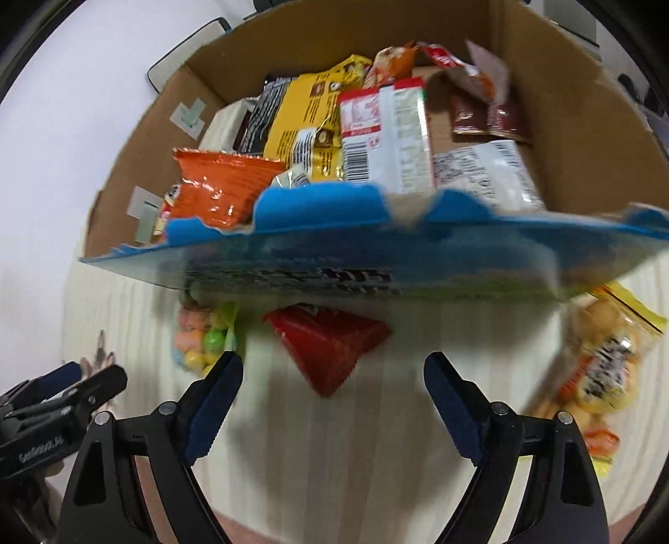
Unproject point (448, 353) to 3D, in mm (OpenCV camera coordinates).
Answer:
(60, 37, 123)

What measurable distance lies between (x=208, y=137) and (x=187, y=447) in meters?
0.24

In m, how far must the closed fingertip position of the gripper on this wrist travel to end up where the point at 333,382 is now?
0.02

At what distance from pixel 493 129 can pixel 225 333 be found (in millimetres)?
235

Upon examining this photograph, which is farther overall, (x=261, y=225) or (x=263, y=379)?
(x=263, y=379)

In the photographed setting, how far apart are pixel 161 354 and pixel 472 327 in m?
0.25

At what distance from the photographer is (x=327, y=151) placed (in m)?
0.14

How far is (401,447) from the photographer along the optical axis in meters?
0.12

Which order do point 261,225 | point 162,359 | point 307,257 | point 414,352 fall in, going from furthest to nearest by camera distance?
1. point 162,359
2. point 414,352
3. point 307,257
4. point 261,225

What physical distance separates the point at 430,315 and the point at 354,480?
0.11m

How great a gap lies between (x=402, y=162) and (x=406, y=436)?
14.6 centimetres

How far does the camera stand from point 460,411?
72mm

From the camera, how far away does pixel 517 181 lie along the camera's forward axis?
4.02 inches

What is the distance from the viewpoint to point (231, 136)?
0.18m

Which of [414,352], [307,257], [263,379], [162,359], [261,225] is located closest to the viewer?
[261,225]

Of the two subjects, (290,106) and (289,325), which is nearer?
(289,325)

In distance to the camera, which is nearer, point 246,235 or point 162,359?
point 246,235

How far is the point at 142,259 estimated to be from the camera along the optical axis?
0.10m

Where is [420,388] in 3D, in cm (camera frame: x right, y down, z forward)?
(4.5, 5.5, 12.3)

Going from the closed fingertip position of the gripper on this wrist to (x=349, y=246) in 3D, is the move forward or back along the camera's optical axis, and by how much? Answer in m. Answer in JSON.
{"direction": "back", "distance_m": 0.059}

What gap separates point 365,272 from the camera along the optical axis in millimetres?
97

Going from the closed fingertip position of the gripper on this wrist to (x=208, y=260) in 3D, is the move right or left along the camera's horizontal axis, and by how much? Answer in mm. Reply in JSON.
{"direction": "left", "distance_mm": 54}

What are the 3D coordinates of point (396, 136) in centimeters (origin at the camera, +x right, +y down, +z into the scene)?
(3.3, -7.9, 12.0)

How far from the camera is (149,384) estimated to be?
199mm

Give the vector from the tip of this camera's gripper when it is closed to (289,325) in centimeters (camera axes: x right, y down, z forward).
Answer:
(-2.4, -1.5, 0.1)

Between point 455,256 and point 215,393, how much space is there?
0.09 meters

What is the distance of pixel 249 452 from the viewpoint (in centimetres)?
14.6
